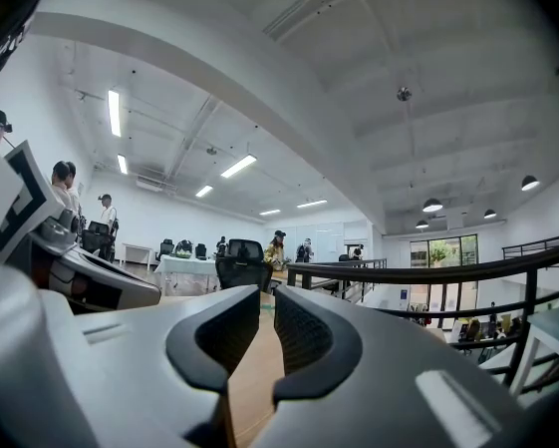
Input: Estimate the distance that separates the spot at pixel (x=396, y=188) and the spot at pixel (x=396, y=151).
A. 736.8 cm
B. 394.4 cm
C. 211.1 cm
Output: C
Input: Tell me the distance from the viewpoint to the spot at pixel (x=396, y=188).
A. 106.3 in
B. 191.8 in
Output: B
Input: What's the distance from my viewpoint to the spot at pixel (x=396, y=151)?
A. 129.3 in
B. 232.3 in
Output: A
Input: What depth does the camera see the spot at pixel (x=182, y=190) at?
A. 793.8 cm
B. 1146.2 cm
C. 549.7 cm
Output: C
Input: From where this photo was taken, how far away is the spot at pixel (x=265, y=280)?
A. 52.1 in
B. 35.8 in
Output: A
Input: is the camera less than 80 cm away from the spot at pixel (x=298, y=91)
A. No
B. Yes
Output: A
